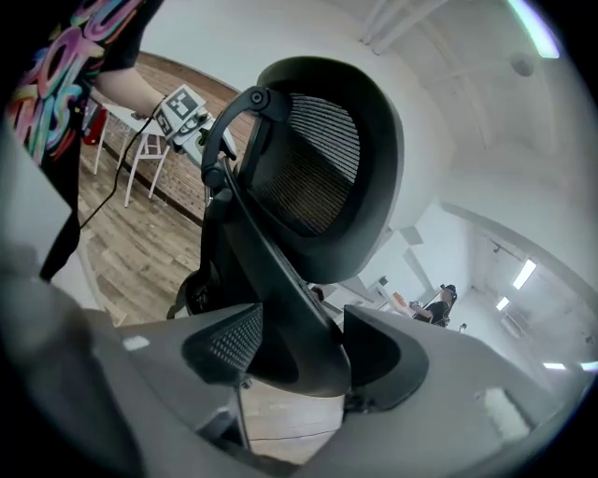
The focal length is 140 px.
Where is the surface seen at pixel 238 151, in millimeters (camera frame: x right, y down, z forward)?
(-600, -815, 1153)

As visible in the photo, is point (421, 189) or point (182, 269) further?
point (421, 189)

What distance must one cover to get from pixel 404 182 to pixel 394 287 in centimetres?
180.7

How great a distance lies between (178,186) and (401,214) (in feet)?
8.282

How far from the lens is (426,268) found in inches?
81.17

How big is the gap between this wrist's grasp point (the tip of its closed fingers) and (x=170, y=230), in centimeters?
155.9

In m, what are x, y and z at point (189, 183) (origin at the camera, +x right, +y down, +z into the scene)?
(-1.174, -0.562, 1.184)

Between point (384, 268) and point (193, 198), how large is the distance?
2652mm

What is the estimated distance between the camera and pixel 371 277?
1.997 meters

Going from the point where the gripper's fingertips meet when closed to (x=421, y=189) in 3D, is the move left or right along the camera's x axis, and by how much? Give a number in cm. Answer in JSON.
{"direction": "right", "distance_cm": 146.8}

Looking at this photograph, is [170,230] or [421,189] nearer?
[170,230]

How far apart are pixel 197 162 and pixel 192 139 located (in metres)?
0.079

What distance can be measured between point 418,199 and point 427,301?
2.706m

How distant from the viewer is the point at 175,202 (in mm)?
1211

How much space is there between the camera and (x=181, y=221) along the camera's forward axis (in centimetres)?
120.5

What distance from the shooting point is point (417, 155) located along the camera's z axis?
1201mm

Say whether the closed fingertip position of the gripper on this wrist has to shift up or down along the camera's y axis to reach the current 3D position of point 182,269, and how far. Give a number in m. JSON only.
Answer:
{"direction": "down", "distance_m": 0.206}

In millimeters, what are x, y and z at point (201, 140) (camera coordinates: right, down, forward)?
(-280, -270, 297)

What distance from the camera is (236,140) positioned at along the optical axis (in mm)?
1107

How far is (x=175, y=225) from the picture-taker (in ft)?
3.662

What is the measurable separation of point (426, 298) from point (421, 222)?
246.5 centimetres

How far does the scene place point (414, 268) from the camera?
6.708 feet

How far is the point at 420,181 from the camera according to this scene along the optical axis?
4.343 ft
